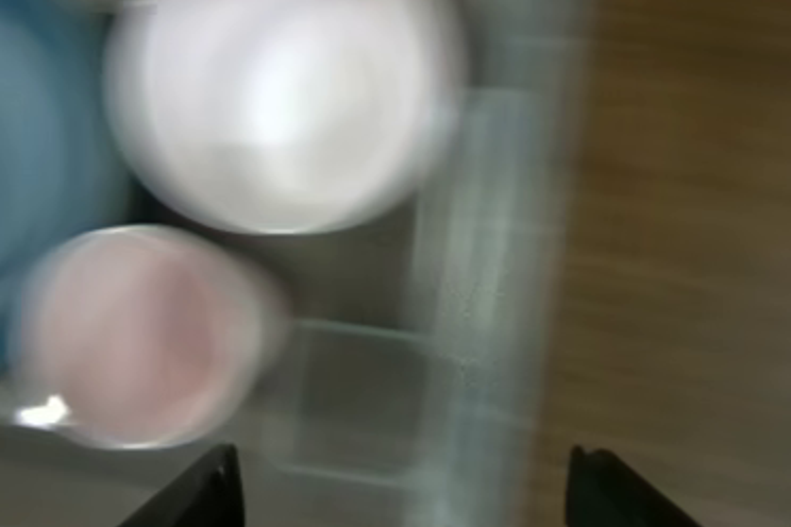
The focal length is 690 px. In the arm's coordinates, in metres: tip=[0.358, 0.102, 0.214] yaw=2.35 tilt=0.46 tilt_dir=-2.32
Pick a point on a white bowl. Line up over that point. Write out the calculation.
White bowl: at (285, 49)
Where the gripper would land: (435, 315)
Gap right in the image ≈ -0.064 m
Gap up in the image ≈ 0.113 m
Image right, in the arm's axes = (cos(yaw), sin(yaw)) = (cos(2.35), sin(2.35)) = (-0.703, 0.711)
Image up, in the arm's axes = (-sin(yaw), cos(yaw)) = (-0.711, -0.703)
Move = gap right × image right + gap up × image up = -0.064 × (-0.703, 0.711) + 0.113 × (-0.711, -0.703) = (-0.035, -0.125) m
New position = tip + move = (0.358, 0.102) + (-0.035, -0.125) = (0.323, -0.023) m
Distance to move = √((-0.035)² + (-0.125)²) = 0.130 m
Lined up before the move (within 0.02 m)? 0.130 ≥ 0.02, so no
